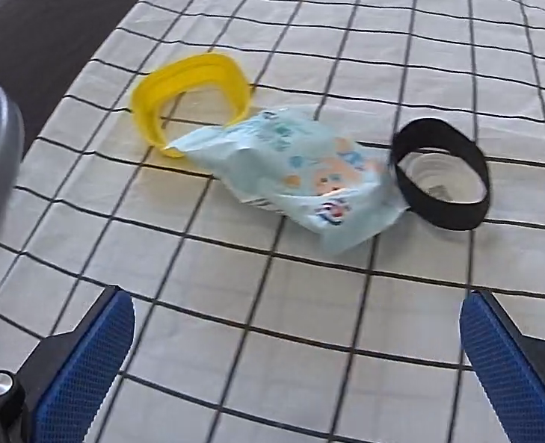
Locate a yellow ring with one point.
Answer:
[190, 101]

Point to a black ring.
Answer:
[440,183]

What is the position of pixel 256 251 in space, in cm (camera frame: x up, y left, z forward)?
(-1.5, 0.8, 22.3)

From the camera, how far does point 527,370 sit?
0.077 metres

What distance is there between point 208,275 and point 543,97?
233 millimetres

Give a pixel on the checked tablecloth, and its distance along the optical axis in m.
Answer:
(522,57), 0.278 m

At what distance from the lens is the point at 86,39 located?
23.63 inches

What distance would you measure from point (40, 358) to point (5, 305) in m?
0.166

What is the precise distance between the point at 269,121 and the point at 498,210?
0.124 meters

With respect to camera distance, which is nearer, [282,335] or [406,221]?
[282,335]

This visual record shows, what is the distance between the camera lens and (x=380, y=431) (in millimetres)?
167

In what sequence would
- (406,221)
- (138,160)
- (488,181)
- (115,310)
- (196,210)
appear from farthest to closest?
(138,160)
(196,210)
(406,221)
(488,181)
(115,310)

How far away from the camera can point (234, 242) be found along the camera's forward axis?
227 mm

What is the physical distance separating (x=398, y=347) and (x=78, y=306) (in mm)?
154

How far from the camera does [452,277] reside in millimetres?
200

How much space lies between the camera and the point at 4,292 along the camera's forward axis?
220 mm

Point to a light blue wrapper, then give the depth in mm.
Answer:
[305,183], 201 mm

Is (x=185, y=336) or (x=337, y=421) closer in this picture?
(x=337, y=421)

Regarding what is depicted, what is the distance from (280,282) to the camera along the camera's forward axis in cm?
21.2

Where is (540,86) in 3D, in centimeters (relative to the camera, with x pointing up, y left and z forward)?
(8.7, -18.0, 26.0)

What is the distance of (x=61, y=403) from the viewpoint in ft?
0.248
